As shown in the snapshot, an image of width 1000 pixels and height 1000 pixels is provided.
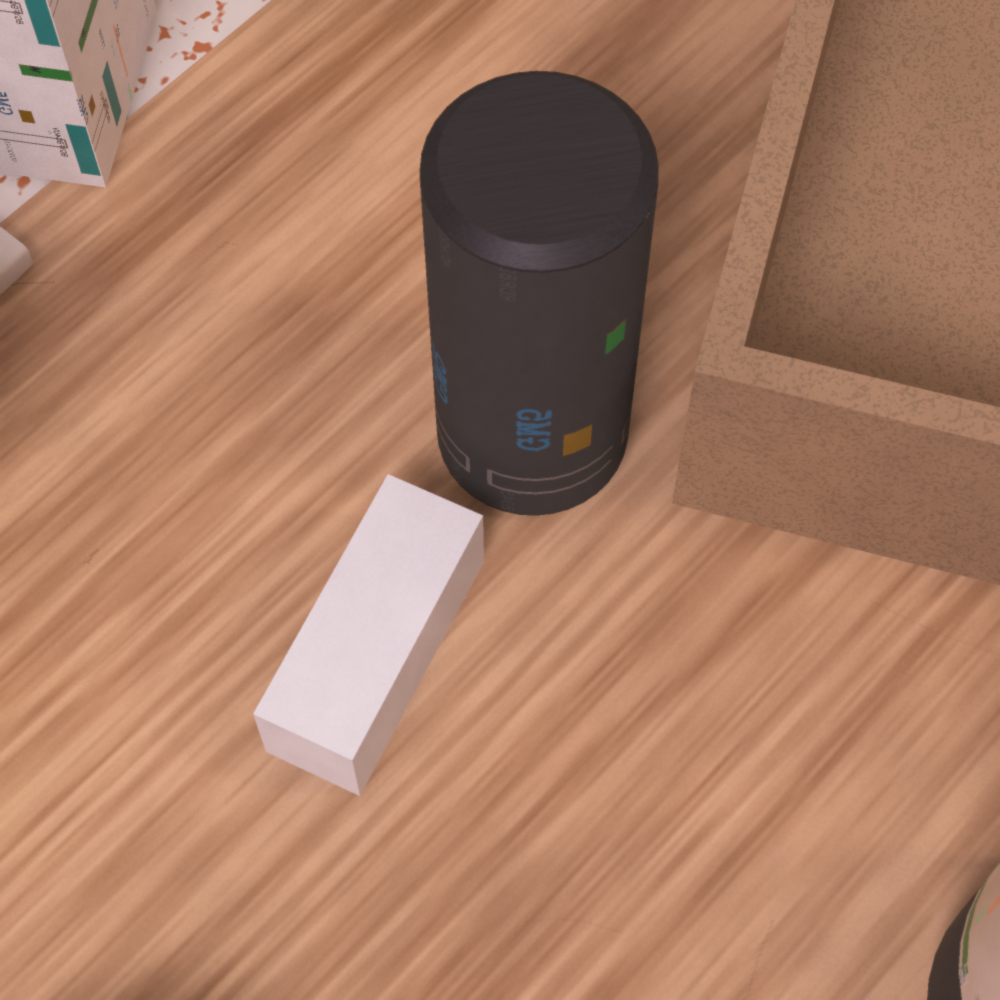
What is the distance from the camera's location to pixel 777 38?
24.71 inches

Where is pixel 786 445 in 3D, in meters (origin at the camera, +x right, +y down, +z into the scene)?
(0.072, -0.014, 0.513)

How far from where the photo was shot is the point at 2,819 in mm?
523

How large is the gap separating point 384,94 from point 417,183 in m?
0.03

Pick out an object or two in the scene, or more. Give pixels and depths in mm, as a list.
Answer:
- can (536, 284): 446 mm

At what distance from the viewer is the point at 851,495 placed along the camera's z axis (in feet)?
1.73

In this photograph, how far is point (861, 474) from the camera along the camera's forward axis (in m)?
0.52

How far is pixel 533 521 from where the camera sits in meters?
0.56

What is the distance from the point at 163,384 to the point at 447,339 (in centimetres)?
12.0

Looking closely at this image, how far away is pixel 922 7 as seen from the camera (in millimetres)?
629

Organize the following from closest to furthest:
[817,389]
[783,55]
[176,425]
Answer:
[817,389] < [783,55] < [176,425]

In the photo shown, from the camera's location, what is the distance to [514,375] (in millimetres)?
484

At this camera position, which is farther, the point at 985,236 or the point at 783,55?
the point at 985,236

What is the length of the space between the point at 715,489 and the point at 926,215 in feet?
0.38

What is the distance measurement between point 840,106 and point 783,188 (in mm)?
110

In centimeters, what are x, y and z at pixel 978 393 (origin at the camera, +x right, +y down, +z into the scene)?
(13.4, -3.0, 57.1)

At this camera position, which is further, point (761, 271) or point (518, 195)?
point (761, 271)

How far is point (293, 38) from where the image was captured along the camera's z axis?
628 mm
